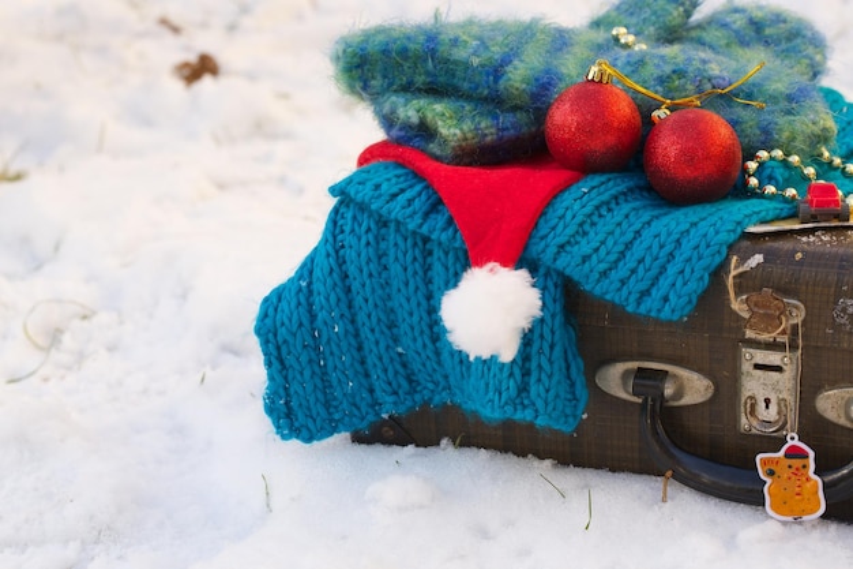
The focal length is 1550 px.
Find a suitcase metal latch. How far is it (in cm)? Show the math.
Position in the image: (769, 363)
Edge pixels: (769, 434), (770, 289)
Apparent span = √((770 - 769)² + (434 - 289)²) = 145 px
Real span ≈ 8.8 cm
Depth = focal length · real span / apparent span = 1550 · 8.8 / 145 = 94.1 cm
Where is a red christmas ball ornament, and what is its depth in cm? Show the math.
Position in the image: (692, 157)
Edge pixels: (643, 165), (740, 149)
Apparent span = √((740 - 643)² + (165 - 149)²) = 98 px
Real span ≈ 6.1 cm
Depth = focal length · real span / apparent span = 1550 · 6.1 / 98 = 96.5 cm
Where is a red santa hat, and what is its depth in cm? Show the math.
Position in the image: (487, 243)
Edge pixels: (476, 167), (506, 360)
Apparent span = √((506 - 476)² + (360 - 167)²) = 195 px
Real span ≈ 12.1 cm
Depth = focal length · real span / apparent span = 1550 · 12.1 / 195 = 96.2 cm
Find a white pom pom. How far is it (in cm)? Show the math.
Position in the image: (491, 311)
Edge pixels: (451, 343), (532, 277)
Apparent span = √((532 - 451)² + (343 - 277)²) = 104 px
Real span ≈ 6.3 cm
Depth = focal length · real span / apparent span = 1550 · 6.3 / 104 = 93.9 cm
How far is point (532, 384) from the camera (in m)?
0.965
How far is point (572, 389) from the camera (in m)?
0.975
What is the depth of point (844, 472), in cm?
93.6
